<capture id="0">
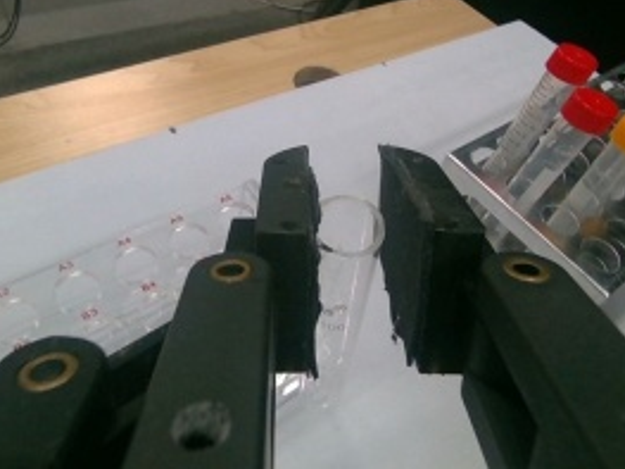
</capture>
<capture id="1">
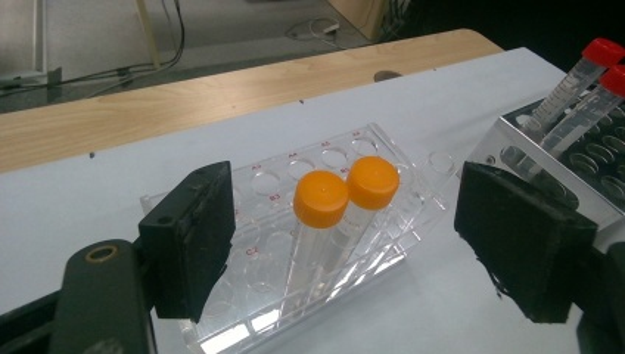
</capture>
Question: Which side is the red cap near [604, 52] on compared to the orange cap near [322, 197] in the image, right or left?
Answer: Right

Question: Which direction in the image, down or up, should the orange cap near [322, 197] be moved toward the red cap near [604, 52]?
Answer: Up

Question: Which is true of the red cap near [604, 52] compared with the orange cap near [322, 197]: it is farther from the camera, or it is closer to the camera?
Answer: Farther

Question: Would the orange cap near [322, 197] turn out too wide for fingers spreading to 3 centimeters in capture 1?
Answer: No

